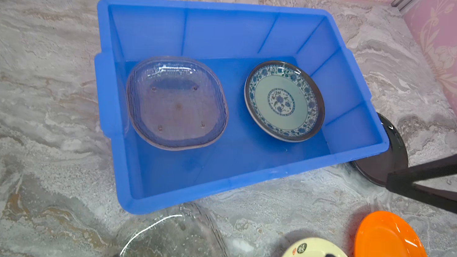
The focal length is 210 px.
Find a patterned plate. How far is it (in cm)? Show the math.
Location: (281, 93)
Edge pixels: (257, 66), (311, 136)
Size in pixels = √((311 - 257)² + (136 - 66)²) = 88 px
Real size ≈ 15.0 cm
Distance from the camera = focal length × real size / size in pixels = 210 × 15.0 / 88 = 35.8 cm
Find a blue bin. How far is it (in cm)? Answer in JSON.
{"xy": [234, 36], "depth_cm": 34.4}
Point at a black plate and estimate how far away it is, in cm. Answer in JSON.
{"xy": [376, 166], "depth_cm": 40.2}
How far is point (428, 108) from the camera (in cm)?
51.4
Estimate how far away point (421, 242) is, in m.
0.386
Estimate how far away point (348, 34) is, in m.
0.521
